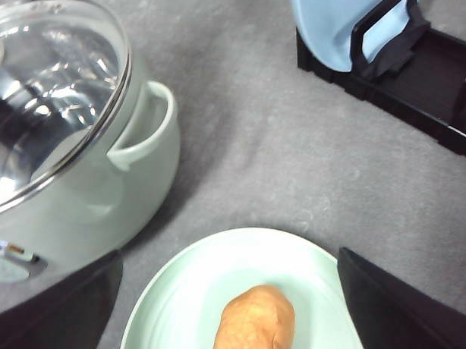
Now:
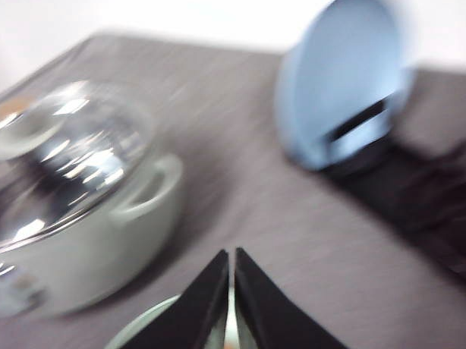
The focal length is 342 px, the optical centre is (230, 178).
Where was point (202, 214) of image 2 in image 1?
[207, 143]
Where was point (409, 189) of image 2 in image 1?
[454, 82]
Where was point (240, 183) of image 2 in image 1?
[247, 101]
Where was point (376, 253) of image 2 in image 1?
[423, 164]
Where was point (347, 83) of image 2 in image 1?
out of view
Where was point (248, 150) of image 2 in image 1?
[250, 58]
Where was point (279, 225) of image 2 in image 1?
[302, 145]
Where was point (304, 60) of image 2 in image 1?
out of view
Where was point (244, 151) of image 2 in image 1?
[245, 60]
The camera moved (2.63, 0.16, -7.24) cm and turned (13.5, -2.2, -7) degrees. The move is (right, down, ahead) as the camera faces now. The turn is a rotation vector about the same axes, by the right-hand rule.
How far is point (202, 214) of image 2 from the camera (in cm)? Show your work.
Same point in image 1: (207, 143)
Lens distortion: small
Corrected for the turn = (207, 143) rotated by (-13.5, 2.2, 7) degrees = (220, 222)
Parallax in x = 220 - 202 = 18 px
Pixels from centre = 220 - 230 = -10 px
Depth = (focal length × move right - pixels from centre × move ahead) / parallax = (342 × 2.63 - (-10) × (-7.24)) / 18 = (899.46 - 72.4) / 18 = 827.06 / 18 = 45.9 cm
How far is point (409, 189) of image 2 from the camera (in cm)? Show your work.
Same point in image 1: (454, 82)
Lens distortion: small
Corrected for the turn = (454, 82) rotated by (-13.5, 2.2, 7) degrees = (472, 192)
Parallax in x = 472 - 409 = 63 px
Pixels from centre = 472 - 230 = 242 px
Depth = (focal length × move right - pixels from centre × move ahead) / parallax = (342 × 2.63 - 242 × (-7.24)) / 63 = (899.46 - (-1752.08)) / 63 = 2651.54 / 63 = 42.1 cm
